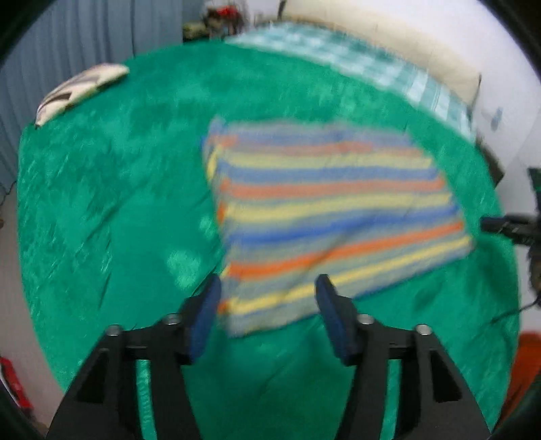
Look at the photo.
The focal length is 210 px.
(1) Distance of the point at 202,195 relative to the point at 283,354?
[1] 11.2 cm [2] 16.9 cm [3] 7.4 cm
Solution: 2
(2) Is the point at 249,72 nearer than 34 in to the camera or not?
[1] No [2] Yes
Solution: 2
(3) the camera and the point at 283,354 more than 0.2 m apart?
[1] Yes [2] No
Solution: 2
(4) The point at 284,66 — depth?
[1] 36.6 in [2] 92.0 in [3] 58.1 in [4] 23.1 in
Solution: 4
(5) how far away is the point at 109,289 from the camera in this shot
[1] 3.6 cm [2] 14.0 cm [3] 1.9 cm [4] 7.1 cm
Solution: 2
